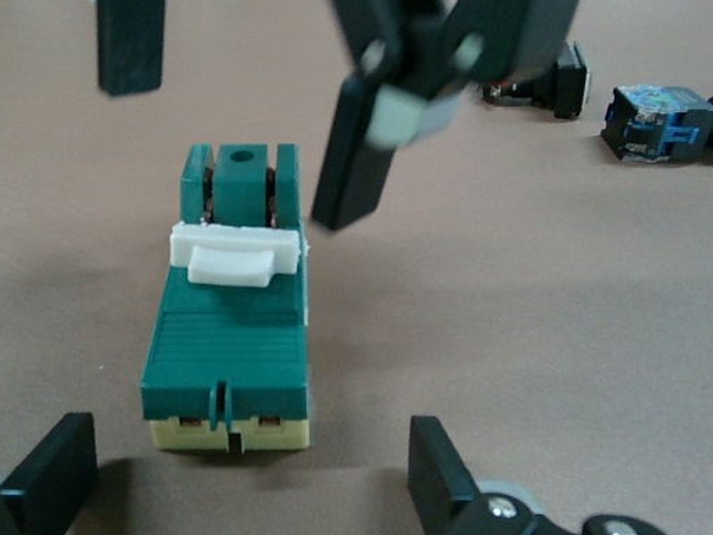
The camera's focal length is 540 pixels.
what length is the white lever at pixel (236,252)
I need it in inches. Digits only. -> 1.5
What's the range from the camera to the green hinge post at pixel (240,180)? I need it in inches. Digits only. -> 7.3
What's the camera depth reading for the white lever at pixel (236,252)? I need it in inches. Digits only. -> 6.2
